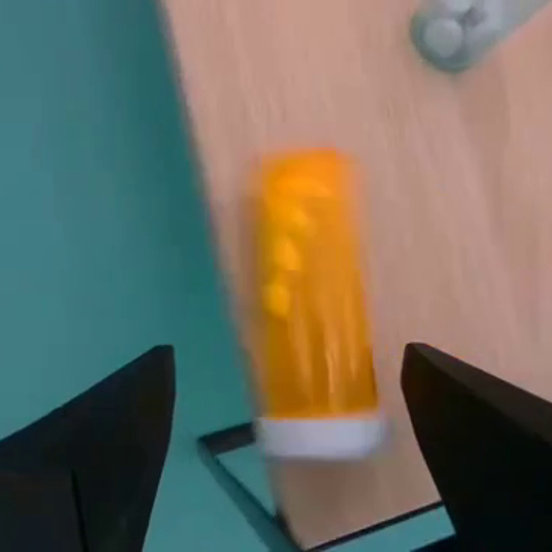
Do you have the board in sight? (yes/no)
yes

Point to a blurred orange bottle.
(315, 299)

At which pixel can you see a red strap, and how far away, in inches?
No red strap in view, so I can't say.

